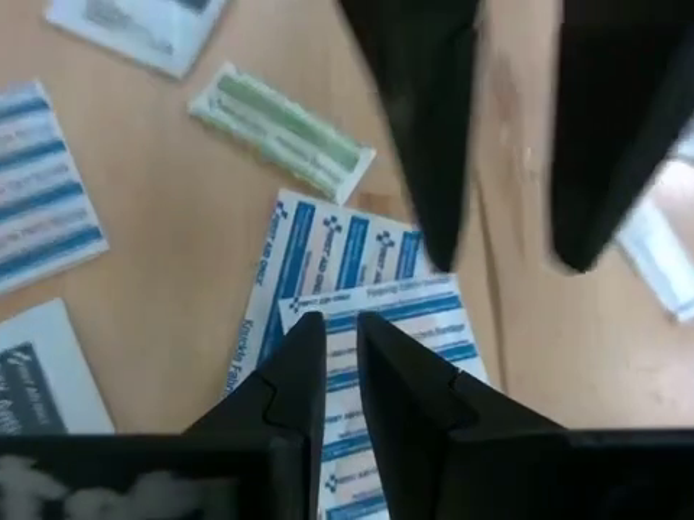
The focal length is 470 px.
Out of the surface at <392, 458> and the surface at <54, 228>, which one is the farther away?
(A) the surface at <54, 228> (B) the surface at <392, 458>
A
Out of the surface at <184, 104> and the surface at <594, 25>, which one is the farther away?
(A) the surface at <184, 104> (B) the surface at <594, 25>
A
Out of the surface at <422, 57> and the surface at <190, 364>, which one is the farther away?
(A) the surface at <422, 57> (B) the surface at <190, 364>
B
What's the depth to the surface at <7, 137>?
(A) 0.132 metres (B) 0.077 metres
A
Give me the direct distance from the surface at <392, 458> to the surface at <184, 104>.
(A) 0.258 metres (B) 0.125 metres (C) 1.098 metres (D) 0.533 metres
B
